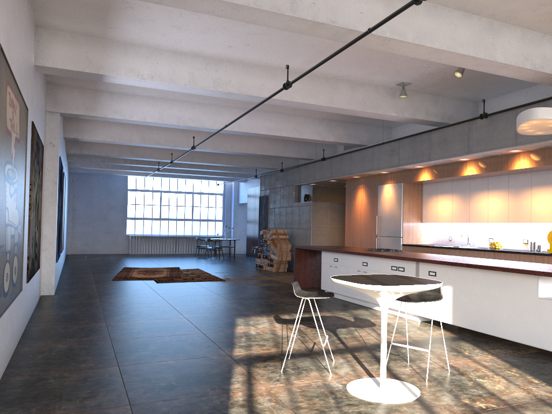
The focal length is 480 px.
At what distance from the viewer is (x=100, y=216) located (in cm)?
2147

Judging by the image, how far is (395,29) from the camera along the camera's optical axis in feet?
17.2

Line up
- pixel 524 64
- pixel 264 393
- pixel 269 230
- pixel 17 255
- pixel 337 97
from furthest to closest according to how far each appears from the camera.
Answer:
1. pixel 269 230
2. pixel 337 97
3. pixel 524 64
4. pixel 17 255
5. pixel 264 393

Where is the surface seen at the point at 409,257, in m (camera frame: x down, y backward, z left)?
(0.60, -7.16, -1.70)

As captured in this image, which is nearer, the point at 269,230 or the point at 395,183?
the point at 395,183

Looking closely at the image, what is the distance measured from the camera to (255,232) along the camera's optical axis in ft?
70.0

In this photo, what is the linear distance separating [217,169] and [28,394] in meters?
14.6

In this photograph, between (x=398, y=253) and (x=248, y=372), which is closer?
(x=248, y=372)

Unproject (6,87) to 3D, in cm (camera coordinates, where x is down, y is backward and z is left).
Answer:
(-108, -397, 241)

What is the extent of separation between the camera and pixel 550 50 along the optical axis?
6277 mm

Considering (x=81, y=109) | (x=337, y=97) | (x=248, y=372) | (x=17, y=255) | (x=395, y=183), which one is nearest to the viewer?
(x=248, y=372)

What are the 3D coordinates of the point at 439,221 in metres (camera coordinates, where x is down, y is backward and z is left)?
(0.10, -10.58, -3.16)

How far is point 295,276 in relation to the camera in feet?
35.4

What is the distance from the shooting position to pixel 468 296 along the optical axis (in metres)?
6.18

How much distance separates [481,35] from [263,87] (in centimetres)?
337

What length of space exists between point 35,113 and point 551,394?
705cm

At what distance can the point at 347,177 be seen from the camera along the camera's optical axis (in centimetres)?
1245

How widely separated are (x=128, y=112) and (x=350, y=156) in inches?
212

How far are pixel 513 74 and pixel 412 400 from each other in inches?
182

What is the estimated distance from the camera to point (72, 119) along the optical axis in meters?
11.8

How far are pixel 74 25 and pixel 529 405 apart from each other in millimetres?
6707

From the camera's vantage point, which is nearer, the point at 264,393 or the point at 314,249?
the point at 264,393

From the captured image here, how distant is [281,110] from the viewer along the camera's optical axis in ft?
34.9
